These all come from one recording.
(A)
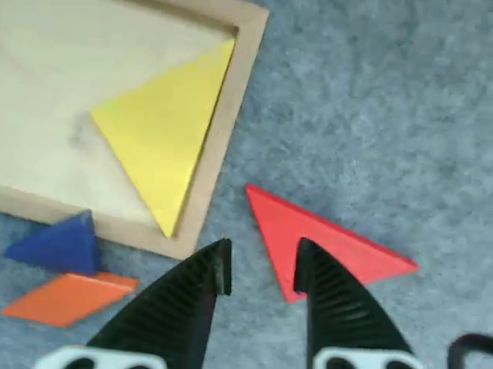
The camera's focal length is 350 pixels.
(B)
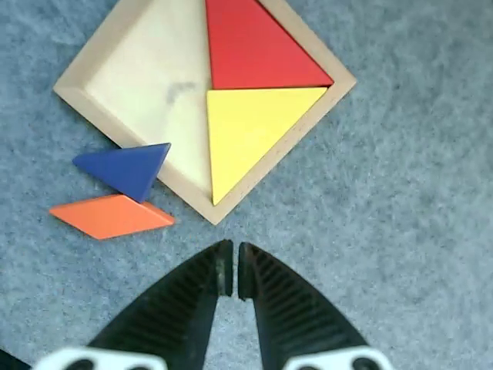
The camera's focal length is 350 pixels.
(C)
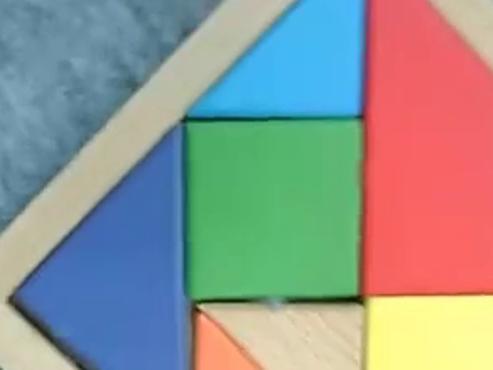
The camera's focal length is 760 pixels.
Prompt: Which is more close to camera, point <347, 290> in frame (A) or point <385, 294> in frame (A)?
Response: point <347, 290> in frame (A)

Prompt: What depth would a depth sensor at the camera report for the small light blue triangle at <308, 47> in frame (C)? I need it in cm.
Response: 15.3 cm

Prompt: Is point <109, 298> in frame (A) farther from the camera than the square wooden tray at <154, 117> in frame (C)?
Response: yes

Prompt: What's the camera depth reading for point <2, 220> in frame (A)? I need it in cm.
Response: 17.5 cm

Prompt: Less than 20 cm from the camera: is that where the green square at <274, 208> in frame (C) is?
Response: yes

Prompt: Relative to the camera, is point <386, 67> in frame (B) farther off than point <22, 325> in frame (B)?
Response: no

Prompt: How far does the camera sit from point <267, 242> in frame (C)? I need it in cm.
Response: 15.3 cm

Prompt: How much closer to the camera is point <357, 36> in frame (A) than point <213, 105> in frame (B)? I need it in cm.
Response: 4.9 cm

